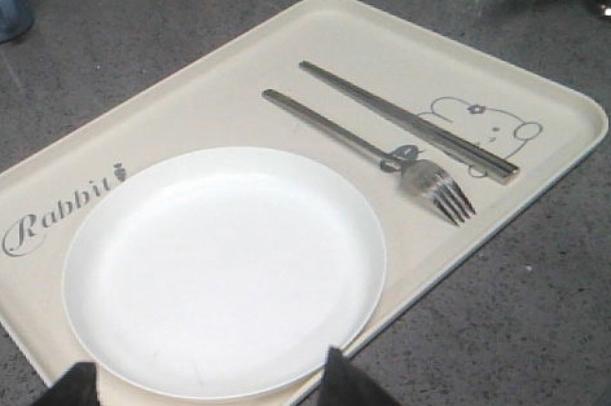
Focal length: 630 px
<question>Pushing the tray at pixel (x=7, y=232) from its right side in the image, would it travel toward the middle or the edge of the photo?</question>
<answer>the edge</answer>
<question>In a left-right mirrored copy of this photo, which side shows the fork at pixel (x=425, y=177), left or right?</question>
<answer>left</answer>
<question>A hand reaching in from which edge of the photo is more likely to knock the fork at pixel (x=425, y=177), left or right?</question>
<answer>right</answer>
